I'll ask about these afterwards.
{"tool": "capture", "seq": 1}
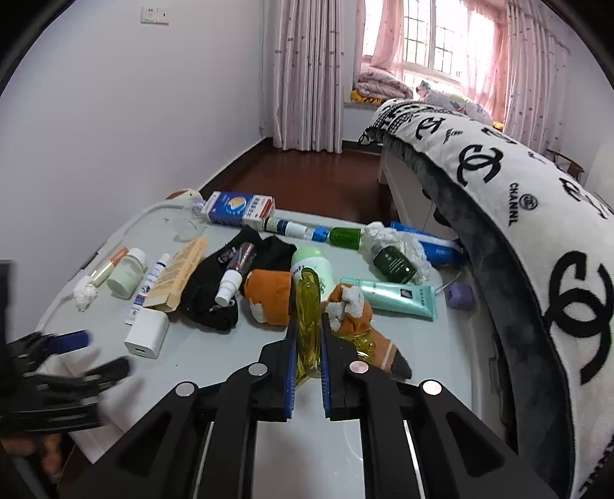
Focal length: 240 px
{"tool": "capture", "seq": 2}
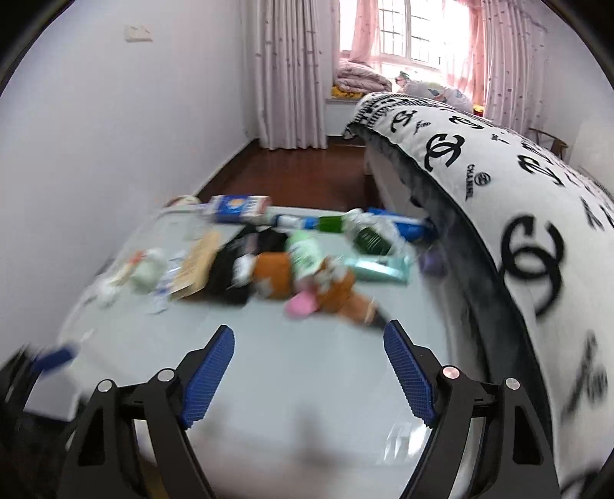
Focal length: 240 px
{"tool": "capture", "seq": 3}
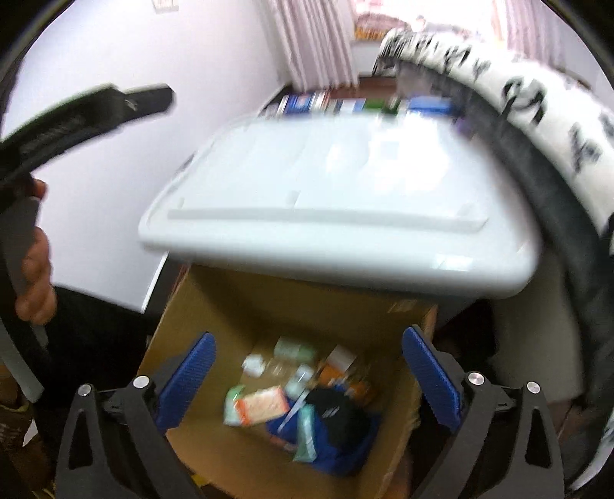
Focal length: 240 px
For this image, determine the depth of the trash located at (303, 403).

Maybe 432 millimeters.

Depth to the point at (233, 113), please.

Its depth is about 1065 millimeters.

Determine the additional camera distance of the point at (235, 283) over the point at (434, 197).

I'd say 141 millimeters.

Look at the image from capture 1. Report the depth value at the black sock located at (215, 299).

That's 219 millimeters.

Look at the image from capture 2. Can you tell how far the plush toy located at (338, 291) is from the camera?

Approximately 277 millimeters.

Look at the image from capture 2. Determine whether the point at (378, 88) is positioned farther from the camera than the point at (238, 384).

yep

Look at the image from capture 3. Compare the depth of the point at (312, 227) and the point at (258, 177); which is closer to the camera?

the point at (312, 227)

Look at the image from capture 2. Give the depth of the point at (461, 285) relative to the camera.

I'd estimate 290 millimeters.

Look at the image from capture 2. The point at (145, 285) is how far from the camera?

That's 305 millimeters.

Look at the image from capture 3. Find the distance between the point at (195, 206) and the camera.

I'd estimate 363 millimeters.

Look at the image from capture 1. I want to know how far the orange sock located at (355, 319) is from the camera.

Depth: 199 millimeters.

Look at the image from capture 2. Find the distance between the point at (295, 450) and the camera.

Estimated at 171 millimeters.

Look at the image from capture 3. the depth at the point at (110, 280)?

About 510 millimeters from the camera.

